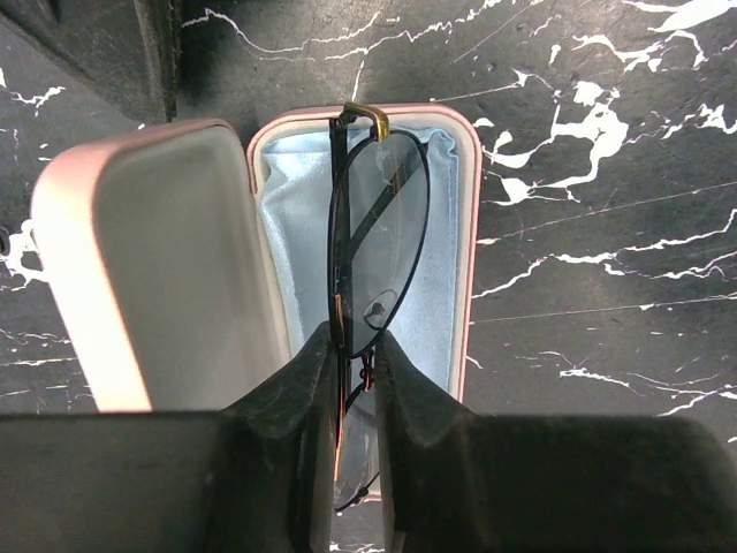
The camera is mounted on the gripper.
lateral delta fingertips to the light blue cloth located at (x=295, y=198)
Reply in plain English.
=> Should be 0.8 in left.
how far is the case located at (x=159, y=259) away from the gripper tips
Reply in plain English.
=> approx 2.7 in
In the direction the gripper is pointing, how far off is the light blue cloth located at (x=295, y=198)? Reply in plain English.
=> Estimated 1.5 in.
